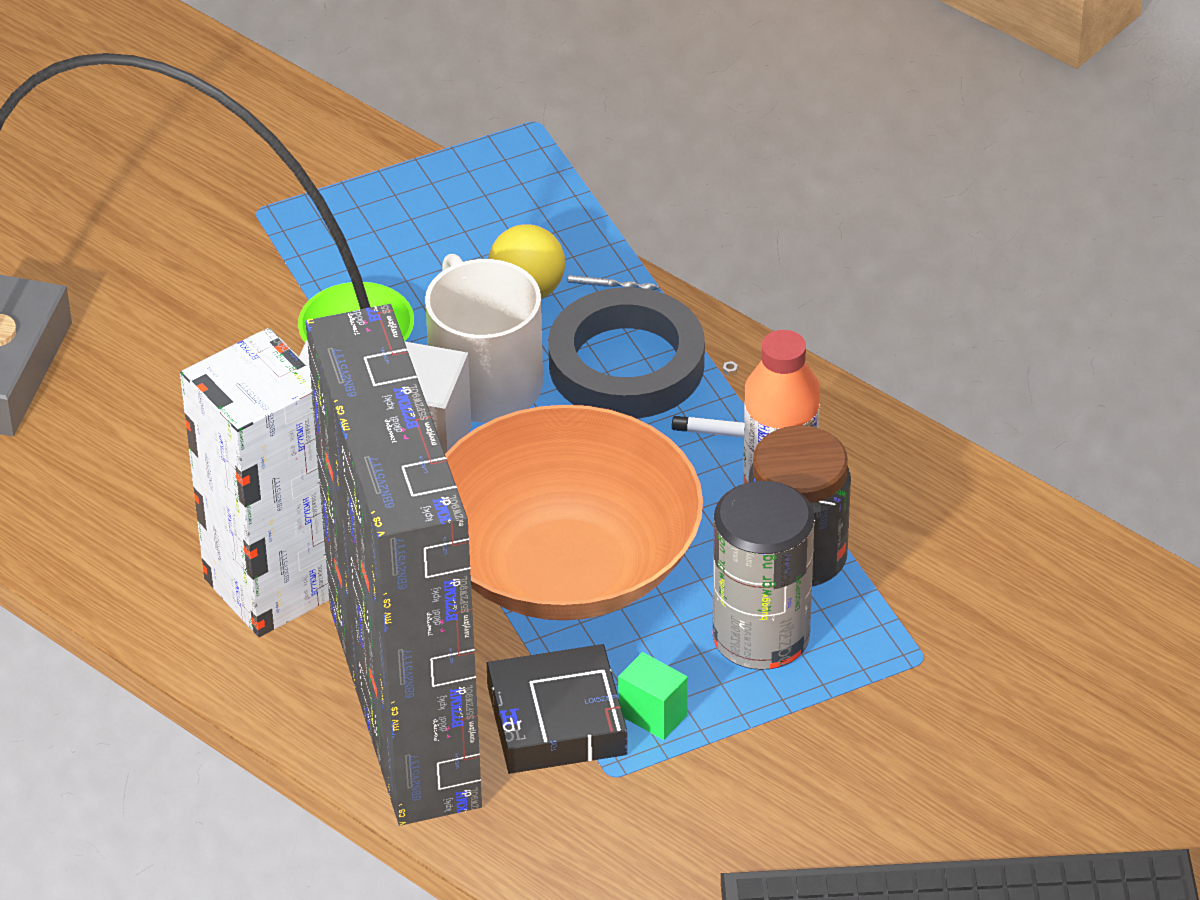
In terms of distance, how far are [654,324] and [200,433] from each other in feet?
1.38

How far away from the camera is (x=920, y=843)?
2631 millimetres

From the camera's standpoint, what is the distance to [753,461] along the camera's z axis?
2.74m

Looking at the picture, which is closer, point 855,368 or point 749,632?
point 749,632

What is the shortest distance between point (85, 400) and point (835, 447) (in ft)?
1.84

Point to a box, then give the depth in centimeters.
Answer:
(396,562), 247.2 centimeters

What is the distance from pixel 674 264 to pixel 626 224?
7.8cm

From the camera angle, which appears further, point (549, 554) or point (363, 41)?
point (363, 41)

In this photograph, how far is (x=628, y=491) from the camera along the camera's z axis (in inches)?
111.37

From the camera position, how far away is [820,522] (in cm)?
273.9

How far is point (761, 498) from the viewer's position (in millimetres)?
2680

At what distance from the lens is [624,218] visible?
4.16m

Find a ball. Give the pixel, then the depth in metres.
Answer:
[532,254], 2.955 metres

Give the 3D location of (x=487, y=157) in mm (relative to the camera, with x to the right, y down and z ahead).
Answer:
(-86, -223, 3109)

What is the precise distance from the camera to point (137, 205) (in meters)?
3.08

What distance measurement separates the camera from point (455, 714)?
8.477 feet

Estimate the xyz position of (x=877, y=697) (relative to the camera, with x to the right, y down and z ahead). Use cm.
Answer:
(18.5, 16.5, 272.0)

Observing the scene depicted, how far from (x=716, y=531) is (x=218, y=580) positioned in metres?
0.36

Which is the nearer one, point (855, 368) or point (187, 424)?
point (187, 424)
